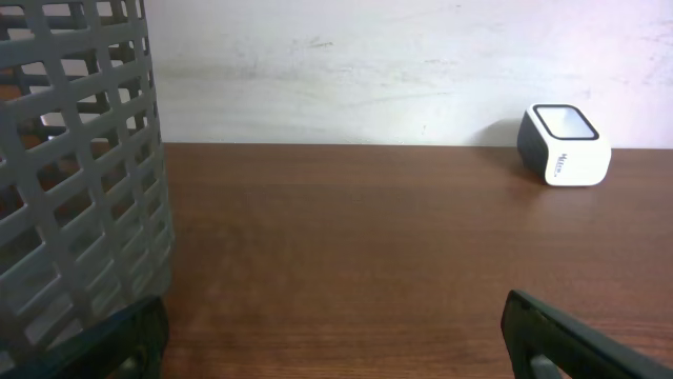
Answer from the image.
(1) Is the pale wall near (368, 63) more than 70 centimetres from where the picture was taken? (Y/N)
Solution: N
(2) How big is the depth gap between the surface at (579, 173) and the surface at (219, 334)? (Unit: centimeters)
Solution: about 20.3 centimetres
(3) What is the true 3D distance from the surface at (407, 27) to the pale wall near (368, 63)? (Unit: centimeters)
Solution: about 8.0 centimetres
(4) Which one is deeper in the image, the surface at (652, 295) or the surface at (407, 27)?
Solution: the surface at (407, 27)
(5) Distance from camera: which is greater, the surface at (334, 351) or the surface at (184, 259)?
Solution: the surface at (184, 259)
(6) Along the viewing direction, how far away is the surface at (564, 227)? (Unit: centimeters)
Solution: about 40.8 centimetres
